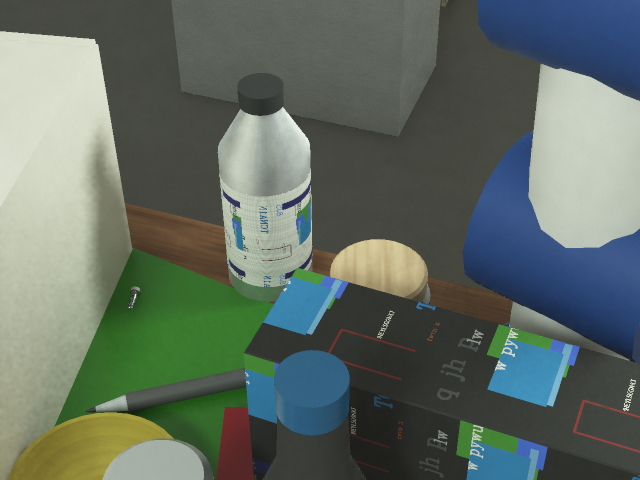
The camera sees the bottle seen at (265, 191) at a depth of 72 cm.
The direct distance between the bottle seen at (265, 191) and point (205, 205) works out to 164 cm.
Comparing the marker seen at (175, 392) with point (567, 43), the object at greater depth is the marker seen at (175, 392).
